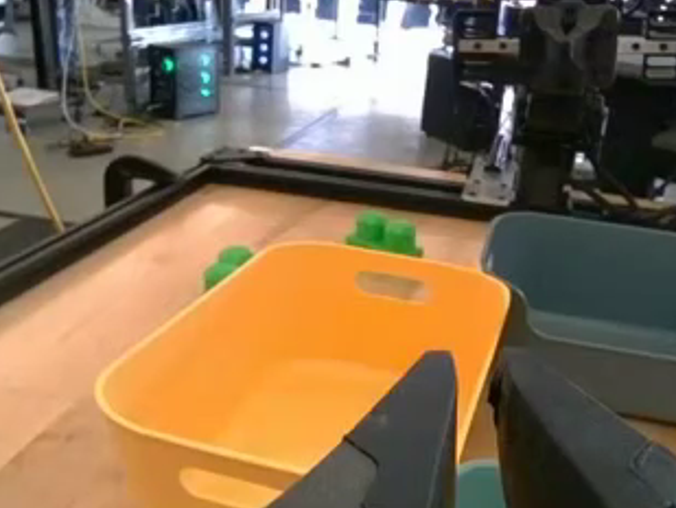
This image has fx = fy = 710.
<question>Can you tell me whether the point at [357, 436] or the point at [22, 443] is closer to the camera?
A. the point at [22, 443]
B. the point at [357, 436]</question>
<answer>B</answer>
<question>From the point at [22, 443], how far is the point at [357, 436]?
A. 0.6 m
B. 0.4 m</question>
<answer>B</answer>
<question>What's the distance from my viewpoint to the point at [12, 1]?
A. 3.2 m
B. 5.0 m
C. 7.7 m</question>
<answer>B</answer>
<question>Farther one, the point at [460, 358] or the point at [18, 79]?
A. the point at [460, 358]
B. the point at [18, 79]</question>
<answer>B</answer>
